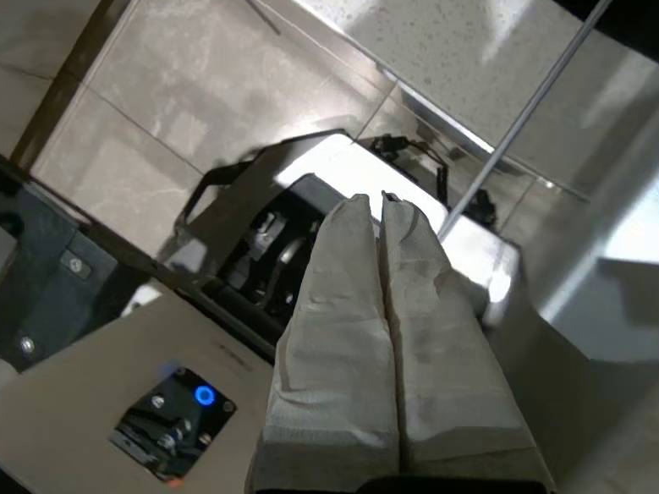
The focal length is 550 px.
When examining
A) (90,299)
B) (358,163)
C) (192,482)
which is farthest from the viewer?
(358,163)

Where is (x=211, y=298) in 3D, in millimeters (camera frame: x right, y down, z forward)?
(-108, 47, 502)

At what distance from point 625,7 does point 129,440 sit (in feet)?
1.26

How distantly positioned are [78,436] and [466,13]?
1.109 feet

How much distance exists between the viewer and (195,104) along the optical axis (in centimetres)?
120.0

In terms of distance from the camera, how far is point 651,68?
0.34 m

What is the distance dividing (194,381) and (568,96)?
1.018 feet

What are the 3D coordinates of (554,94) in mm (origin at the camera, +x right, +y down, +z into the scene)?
(147, -100, 356)

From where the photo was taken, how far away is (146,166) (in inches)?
49.62

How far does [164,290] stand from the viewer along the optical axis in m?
0.46

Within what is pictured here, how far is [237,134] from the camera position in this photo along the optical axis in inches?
47.08

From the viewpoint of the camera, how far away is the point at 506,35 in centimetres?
35.6

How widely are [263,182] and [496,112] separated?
645 mm

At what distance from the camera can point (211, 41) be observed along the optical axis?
1159 millimetres

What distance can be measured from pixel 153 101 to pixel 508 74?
3.359ft

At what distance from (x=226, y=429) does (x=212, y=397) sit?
0.03 meters

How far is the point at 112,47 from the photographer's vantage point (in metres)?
1.21

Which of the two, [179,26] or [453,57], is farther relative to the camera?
[179,26]

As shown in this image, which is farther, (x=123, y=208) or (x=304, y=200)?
(x=123, y=208)

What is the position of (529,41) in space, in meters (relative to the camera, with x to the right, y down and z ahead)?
(0.130, -0.134, 0.354)

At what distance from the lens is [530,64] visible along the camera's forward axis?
0.36m

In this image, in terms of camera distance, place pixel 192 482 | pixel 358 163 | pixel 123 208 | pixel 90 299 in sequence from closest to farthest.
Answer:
pixel 192 482, pixel 90 299, pixel 358 163, pixel 123 208

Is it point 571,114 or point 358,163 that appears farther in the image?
point 358,163
